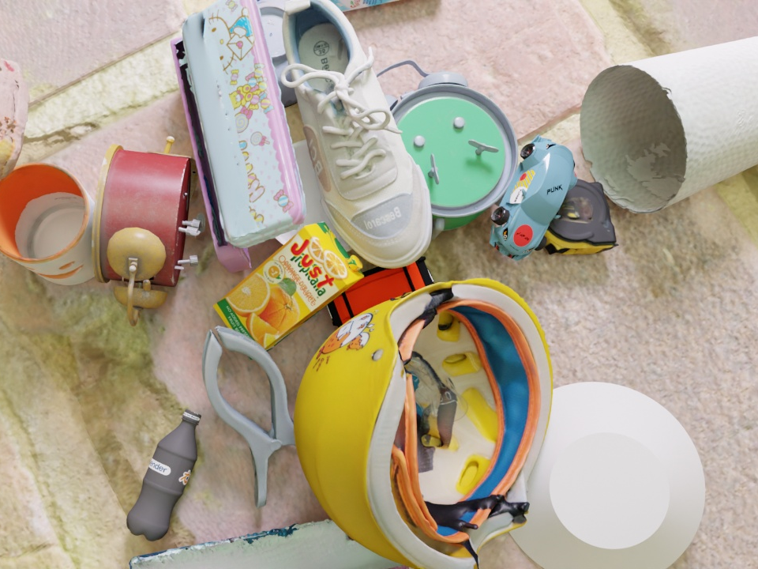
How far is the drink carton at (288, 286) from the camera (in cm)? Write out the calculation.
Endpoints: (229, 328), (335, 236)
True size ~ 11.9 cm
Size in pixels = sqrt((335 - 229)**2 + (328 - 236)**2) = 140 px
Focal length ~ 720 px
Distance = focal length * true size / size in pixels = 720 * 11.9 / 140 = 61.2 cm
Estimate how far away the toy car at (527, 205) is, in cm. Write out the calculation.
Endpoints: (560, 144), (508, 257)
True size ~ 10.7 cm
Size in pixels = sqrt((560 - 508)**2 + (257 - 144)**2) = 124 px
Distance = focal length * true size / size in pixels = 720 * 10.7 / 124 = 62.1 cm
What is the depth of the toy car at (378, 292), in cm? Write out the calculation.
Endpoints: (328, 308), (426, 264)
True size ~ 9.6 cm
Size in pixels = sqrt((426 - 328)**2 + (308 - 264)**2) = 107 px
Distance = focal length * true size / size in pixels = 720 * 9.6 / 107 = 64.6 cm
